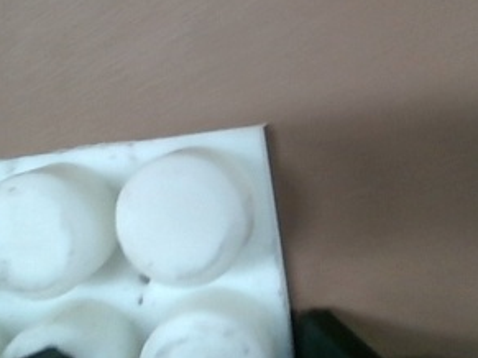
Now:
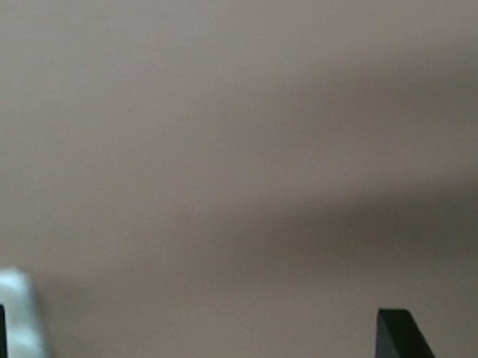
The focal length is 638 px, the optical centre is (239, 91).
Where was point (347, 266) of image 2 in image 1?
out of view
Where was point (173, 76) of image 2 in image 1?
out of view
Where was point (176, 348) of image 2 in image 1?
out of view
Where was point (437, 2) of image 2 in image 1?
[333, 60]
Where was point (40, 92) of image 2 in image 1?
out of view
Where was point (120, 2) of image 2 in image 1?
out of view
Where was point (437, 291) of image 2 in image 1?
out of view
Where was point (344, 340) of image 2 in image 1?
out of view
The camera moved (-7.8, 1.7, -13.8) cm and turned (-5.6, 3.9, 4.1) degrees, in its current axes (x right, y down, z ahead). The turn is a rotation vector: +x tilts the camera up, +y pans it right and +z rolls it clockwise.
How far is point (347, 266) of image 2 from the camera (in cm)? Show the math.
In image 1: out of view, so can't triangulate
Depth: about 30.4 cm
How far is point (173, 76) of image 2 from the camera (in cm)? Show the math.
In image 1: out of view, so can't triangulate
Depth: about 30.2 cm
